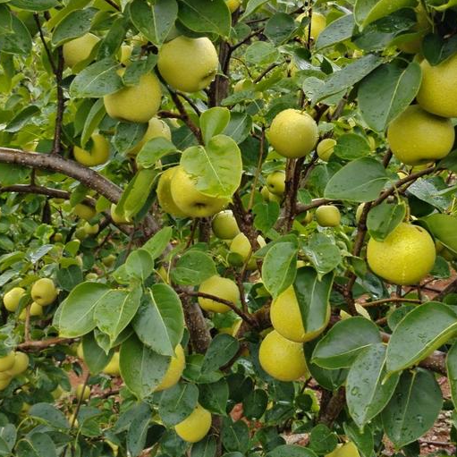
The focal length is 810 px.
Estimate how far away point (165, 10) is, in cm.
91.8
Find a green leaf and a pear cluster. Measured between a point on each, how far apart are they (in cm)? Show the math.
Green leaf: pixel (424, 334), depth ≈ 76.5 cm
Pear cluster: pixel (438, 108), depth ≈ 82.9 cm
Offset in the image plane ≈ 21.8 cm
Depth offset = 82.9 - 76.5 = 6.4 cm
Total distance = sqrt(offset in the image plane^2 + depth offset^2) = sqrt(21.8^2 + 6.4^2) = 22.7 cm
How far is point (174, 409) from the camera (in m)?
1.108
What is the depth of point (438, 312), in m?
0.790
